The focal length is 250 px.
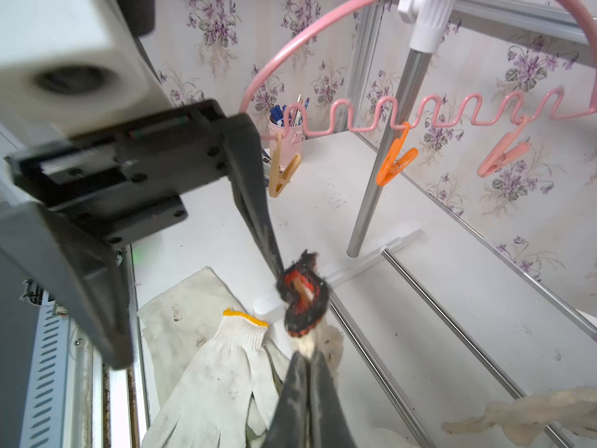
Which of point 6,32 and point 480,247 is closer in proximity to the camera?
point 6,32

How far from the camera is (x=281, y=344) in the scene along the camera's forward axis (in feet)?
1.29

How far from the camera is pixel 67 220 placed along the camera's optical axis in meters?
0.12

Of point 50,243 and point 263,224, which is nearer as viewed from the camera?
point 50,243

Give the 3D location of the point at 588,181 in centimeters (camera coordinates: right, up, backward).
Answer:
(54.9, 7.5, -46.0)

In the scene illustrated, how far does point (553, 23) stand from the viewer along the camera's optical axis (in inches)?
15.80

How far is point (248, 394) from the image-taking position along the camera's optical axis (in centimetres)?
33.8

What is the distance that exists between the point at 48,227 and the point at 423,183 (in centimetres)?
81.3

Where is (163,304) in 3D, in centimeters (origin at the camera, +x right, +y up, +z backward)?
(-22.1, -12.3, -41.9)

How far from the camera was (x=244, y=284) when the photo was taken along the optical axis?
0.47 m

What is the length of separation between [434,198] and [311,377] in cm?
73.7

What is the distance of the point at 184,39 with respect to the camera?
22.78 inches

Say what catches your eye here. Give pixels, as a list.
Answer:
- orange peg (395, 162)
- tan peg (283, 177)

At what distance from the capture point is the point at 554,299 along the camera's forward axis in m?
0.50

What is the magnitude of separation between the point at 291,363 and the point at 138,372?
1.262 ft

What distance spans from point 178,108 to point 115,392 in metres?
0.38

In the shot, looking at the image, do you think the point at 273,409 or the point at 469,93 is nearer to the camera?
the point at 273,409

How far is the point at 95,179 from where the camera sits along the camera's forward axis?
13.7 cm
